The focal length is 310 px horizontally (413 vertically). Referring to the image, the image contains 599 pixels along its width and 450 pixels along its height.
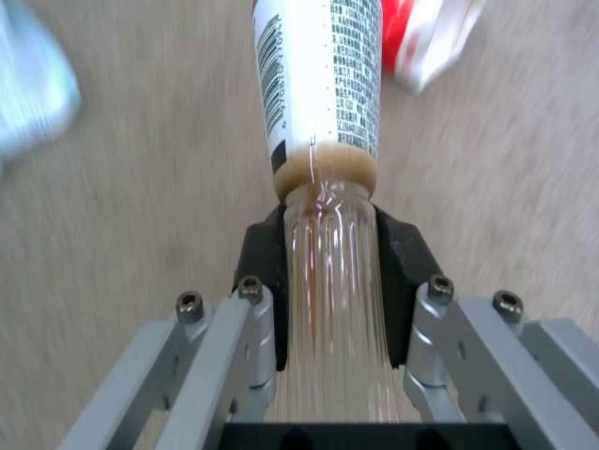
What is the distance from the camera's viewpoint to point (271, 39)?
11.5 cm

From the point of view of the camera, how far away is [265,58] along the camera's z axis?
0.120 meters

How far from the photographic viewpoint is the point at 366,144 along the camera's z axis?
111 millimetres

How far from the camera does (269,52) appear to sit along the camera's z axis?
0.117 meters

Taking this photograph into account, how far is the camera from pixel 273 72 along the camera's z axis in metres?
0.116
